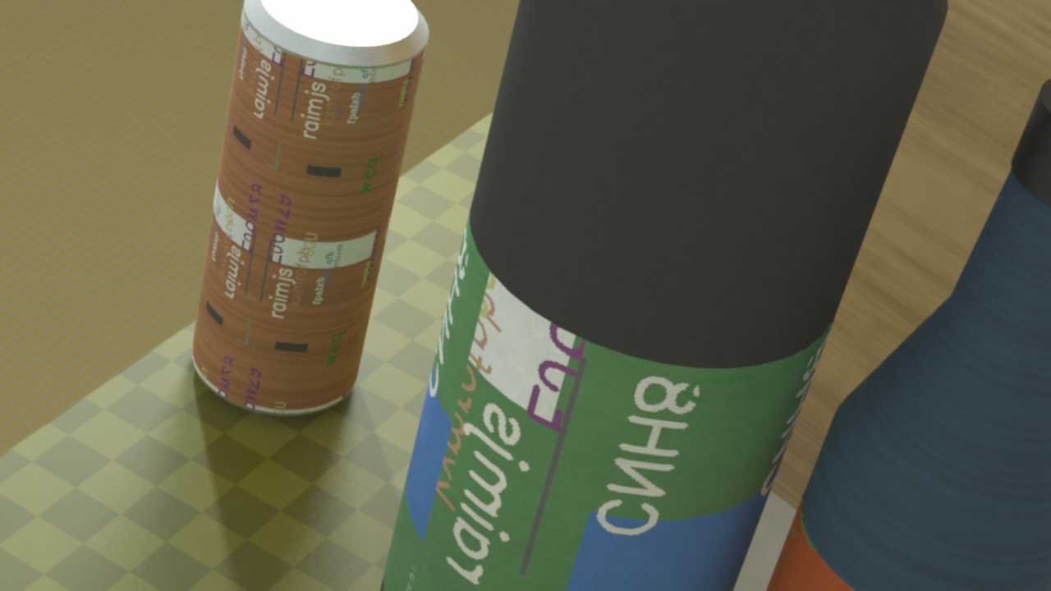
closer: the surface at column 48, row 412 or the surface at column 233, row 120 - The surface at column 233, row 120
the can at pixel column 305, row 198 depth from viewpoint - 0.59m
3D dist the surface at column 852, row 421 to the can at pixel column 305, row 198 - 0.20m
